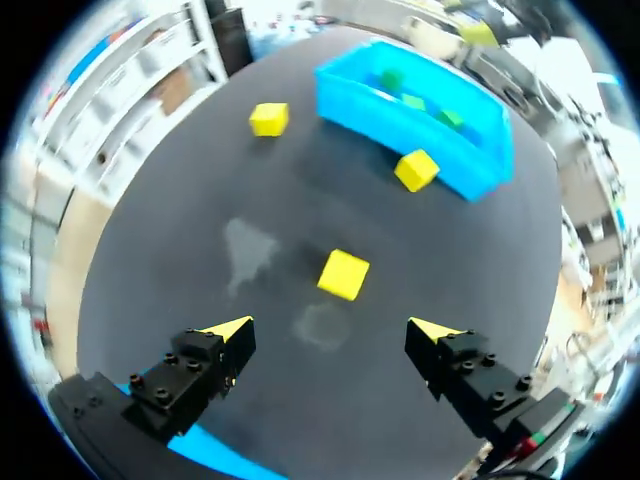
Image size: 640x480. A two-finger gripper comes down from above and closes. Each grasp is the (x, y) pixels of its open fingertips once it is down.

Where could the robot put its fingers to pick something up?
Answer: [[245, 130], [296, 124]]

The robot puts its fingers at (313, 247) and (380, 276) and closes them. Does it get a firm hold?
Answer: Yes

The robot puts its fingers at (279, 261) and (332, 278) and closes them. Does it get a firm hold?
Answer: No

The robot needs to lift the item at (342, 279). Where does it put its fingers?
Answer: [[313, 264], [368, 289]]

